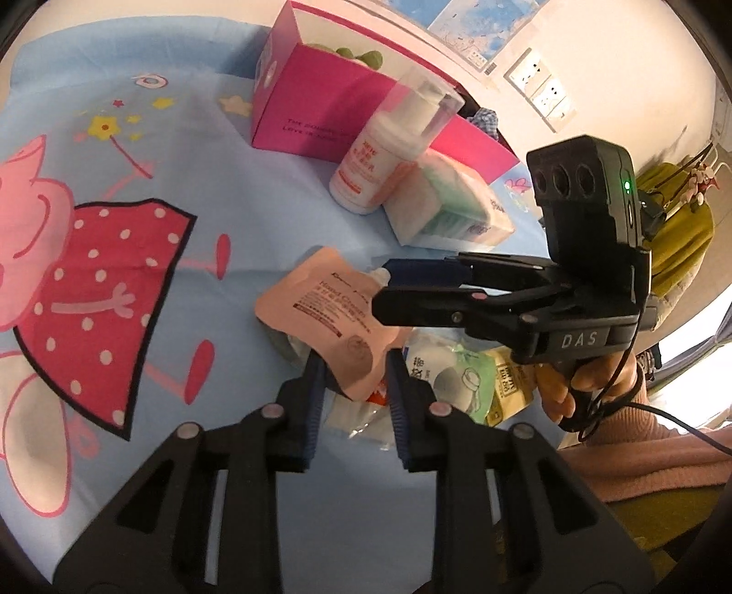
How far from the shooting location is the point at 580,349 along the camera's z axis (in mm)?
88

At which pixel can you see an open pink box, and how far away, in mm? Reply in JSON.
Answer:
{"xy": [311, 105], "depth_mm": 170}

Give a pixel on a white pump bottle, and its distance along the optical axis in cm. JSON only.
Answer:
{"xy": [380, 151], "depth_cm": 16.7}

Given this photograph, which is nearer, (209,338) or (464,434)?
(464,434)

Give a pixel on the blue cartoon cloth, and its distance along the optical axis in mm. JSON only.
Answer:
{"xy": [206, 137], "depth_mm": 170}

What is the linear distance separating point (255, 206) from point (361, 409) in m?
0.13

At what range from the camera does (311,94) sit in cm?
16.1

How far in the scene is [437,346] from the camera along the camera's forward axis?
154 mm

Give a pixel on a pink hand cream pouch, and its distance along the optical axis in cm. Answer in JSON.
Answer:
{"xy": [320, 315], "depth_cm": 12.2}

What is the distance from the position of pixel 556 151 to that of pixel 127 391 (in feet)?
0.75

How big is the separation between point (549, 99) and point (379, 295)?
607mm

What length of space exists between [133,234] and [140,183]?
0.133ft

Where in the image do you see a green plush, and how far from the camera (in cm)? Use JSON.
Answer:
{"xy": [368, 58], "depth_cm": 25.0}

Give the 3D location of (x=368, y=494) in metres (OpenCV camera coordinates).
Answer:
(0.007, 0.103, 0.113)

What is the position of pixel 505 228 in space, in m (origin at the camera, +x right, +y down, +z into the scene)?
(0.142, -0.056, 0.235)

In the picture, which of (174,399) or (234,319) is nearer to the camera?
(174,399)

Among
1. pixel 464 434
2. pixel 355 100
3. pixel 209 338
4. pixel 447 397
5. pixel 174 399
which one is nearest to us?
pixel 464 434

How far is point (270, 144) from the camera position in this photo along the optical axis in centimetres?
19.3

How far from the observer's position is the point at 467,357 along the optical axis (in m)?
0.15

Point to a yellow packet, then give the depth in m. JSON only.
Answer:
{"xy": [508, 389], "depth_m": 0.165}

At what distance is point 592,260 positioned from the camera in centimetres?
9.8

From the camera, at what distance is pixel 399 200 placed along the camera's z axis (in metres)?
0.21

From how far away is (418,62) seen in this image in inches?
11.20
